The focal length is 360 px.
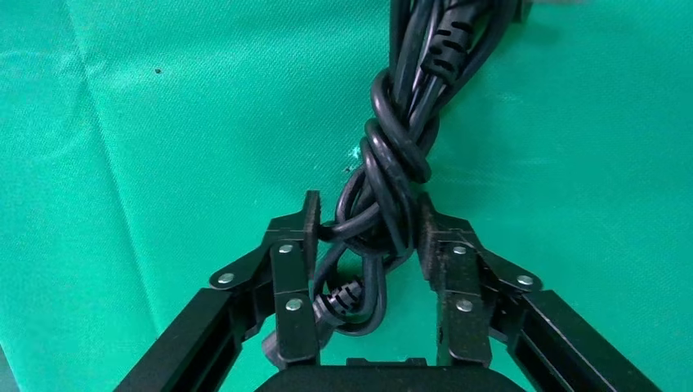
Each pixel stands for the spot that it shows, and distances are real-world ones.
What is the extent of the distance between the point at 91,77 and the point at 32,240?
11.9 centimetres

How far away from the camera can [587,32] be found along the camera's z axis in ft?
0.465

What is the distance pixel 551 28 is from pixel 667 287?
0.433ft

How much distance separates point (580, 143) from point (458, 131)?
0.172ft

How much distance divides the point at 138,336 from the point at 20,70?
0.171 meters

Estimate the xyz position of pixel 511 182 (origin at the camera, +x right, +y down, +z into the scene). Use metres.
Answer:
(0.076, -0.008, 0.164)

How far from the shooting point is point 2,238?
22.7 cm

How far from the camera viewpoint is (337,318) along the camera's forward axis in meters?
0.172

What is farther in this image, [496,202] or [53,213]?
[53,213]

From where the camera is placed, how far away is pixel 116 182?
201mm

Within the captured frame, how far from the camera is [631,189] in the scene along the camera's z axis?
6.15 inches

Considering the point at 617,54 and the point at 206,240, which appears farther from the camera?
the point at 206,240

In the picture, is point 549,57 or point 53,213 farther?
point 53,213

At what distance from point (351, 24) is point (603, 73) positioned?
0.107m

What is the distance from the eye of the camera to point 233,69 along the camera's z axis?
0.170 m

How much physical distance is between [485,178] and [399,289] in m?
0.073

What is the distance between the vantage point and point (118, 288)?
224mm

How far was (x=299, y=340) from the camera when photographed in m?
0.086

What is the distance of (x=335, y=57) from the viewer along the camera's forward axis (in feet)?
0.528

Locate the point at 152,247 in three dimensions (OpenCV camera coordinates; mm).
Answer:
(-116, 28, 210)

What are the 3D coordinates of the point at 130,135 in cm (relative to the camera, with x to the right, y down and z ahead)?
(-11.7, -3.5, 19.0)
